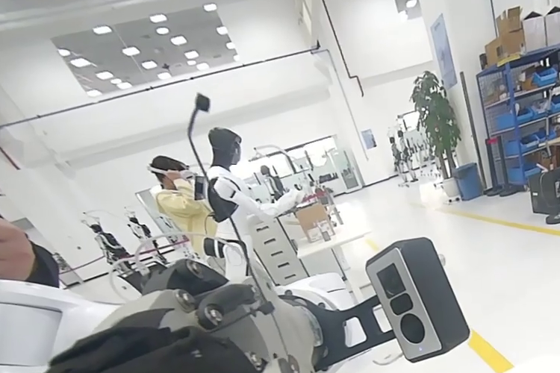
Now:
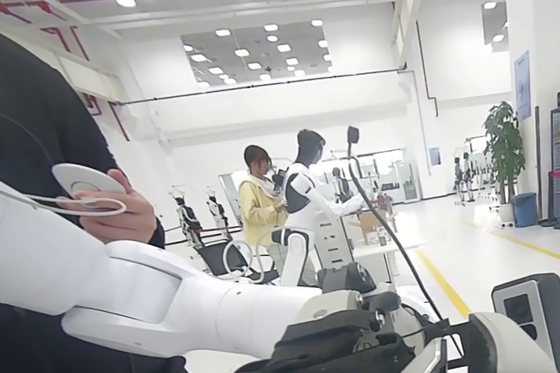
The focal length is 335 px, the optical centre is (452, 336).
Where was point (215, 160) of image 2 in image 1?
[127, 176]
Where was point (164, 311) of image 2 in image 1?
[49, 350]
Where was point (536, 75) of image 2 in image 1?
[455, 39]
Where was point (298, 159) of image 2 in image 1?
[215, 162]
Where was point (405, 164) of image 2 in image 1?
[339, 152]
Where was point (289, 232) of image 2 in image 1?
[222, 242]
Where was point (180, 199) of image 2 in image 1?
[96, 226]
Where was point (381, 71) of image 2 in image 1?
[292, 53]
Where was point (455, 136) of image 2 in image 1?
[385, 115]
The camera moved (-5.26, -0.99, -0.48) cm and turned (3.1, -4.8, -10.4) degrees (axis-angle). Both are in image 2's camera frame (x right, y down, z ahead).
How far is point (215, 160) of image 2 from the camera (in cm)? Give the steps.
In image 1: (127, 176)
Lens distortion: small
Without the rotation = (127, 176) rotated by (-3.1, 4.8, 10.4) degrees = (213, 160)
Shift in x = 213 − 215 = -2 px, too small to triangulate
Estimated depth ≈ 619.3 cm
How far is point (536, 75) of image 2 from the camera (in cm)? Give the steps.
In image 1: (455, 39)
Lens distortion: small
Without the rotation = (455, 39) rotated by (-3.1, 4.8, 10.4) degrees = (533, 75)
Shift in x = 533 − 536 = -3 px, too small to triangulate
Estimated depth ≈ 450.3 cm
